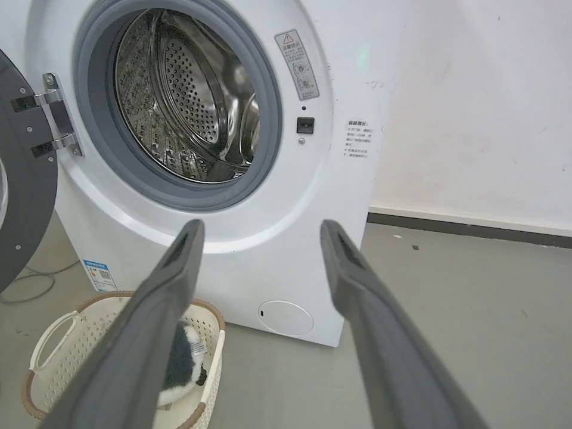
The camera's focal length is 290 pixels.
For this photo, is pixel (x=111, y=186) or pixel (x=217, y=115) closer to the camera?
pixel (x=111, y=186)

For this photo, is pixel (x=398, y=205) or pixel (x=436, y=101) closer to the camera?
pixel (x=436, y=101)

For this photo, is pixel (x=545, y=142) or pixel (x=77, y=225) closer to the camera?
pixel (x=77, y=225)

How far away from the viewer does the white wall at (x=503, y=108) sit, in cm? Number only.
78.1

